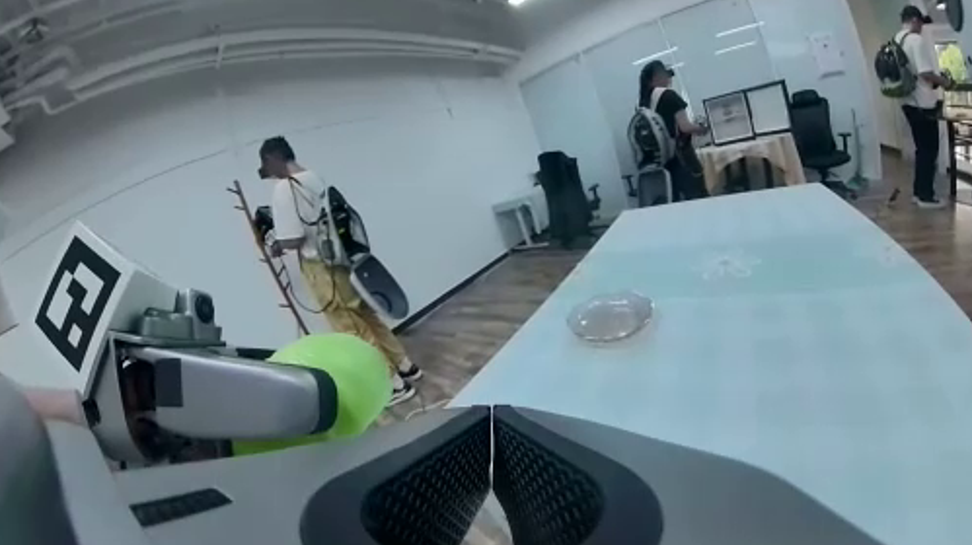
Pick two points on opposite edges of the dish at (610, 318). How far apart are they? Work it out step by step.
Physical size: about 15.8 cm
Opposite edges: (567, 317), (651, 317)
Size in the image = 651 - 567 = 84 px
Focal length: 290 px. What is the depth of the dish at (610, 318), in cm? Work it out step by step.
Depth = focal length * physical size / size in the image = 290 * 15.8 / 84 = 54.5 cm
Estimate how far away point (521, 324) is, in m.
2.199
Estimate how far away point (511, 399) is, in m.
0.433
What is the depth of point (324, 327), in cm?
227.9
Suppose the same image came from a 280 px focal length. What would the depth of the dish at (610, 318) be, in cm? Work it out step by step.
Depth = focal length * physical size / size in the image = 280 * 15.8 / 84 = 52.7 cm
